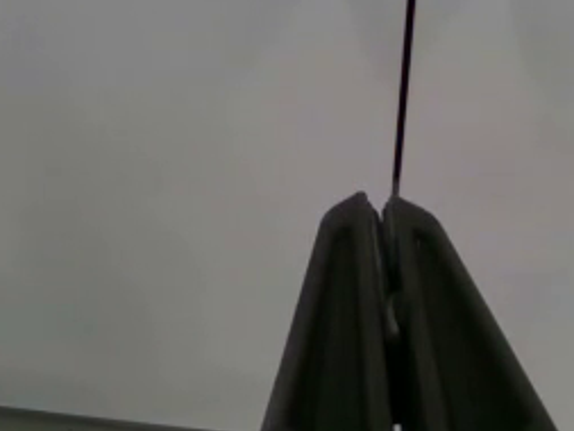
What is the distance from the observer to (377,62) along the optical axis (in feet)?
1.26

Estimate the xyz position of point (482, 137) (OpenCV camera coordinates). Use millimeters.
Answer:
(109, -43, 408)

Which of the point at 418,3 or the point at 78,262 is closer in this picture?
the point at 418,3

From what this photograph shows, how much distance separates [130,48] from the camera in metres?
0.40

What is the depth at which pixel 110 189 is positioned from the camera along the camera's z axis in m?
0.49

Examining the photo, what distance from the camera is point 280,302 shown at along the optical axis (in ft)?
1.82

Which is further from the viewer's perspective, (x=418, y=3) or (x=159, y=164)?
(x=159, y=164)

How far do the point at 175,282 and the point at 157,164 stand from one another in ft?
0.40

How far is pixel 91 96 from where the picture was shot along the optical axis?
43.3 cm

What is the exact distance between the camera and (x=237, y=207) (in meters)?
0.48

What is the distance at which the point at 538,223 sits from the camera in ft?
1.48

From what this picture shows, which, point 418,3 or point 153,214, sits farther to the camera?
point 153,214

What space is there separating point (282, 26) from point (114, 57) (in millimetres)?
97

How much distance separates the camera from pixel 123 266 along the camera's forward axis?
1.804 ft

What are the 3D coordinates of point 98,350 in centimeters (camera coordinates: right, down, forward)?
(-16.2, 11.8, 64.4)

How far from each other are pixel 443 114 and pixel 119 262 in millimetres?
268

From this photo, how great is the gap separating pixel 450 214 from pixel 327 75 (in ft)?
0.41

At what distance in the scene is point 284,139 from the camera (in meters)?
0.43

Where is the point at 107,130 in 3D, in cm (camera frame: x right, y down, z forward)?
(-10.6, -5.0, 45.1)

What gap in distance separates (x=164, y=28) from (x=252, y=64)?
0.05m

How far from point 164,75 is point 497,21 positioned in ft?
0.59
